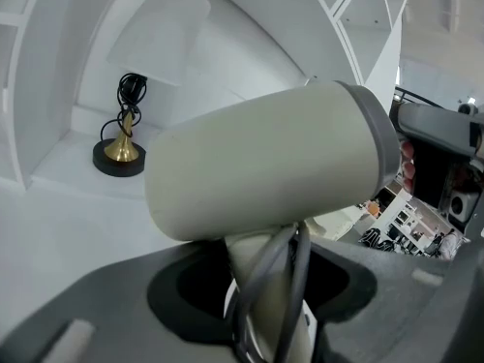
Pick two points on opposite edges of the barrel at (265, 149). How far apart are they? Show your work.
Actual span: about 7.7 cm
Opposite edges: (251, 100), (288, 224)
Span in the image = sqrt((288 - 251)^2 + (224 - 100)^2) = 129 px
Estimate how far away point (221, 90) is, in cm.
42.7
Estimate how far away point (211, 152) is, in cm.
7.1
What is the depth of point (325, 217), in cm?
103.9
